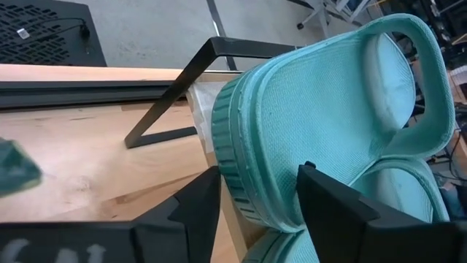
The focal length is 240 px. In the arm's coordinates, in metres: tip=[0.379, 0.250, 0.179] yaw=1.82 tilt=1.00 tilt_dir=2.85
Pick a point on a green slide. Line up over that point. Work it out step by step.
Green slide: pixel (320, 125)
Going straight down, the gripper lands at: (257, 175)
Error right in the image ≈ 0.041 m
Error up in the image ≈ 0.034 m
Image right, in the arm's axes = (cos(yaw), sin(yaw)) = (cos(1.82), sin(1.82)) = (-0.247, 0.969)
Image up, in the arm's axes = (-sin(yaw), cos(yaw)) = (-0.969, -0.247)
Move = error right × image right + error up × image up = 0.041 × (-0.247, 0.969) + 0.034 × (-0.969, -0.247) = (-0.043, 0.031) m
New position = tip + move = (0.379, 0.250) + (-0.043, 0.031) = (0.336, 0.281) m
Distance to move = √((-0.043)² + 0.031²) = 0.053 m
Already lined up (within 0.02 m)? 0.053 ≥ 0.02, so no
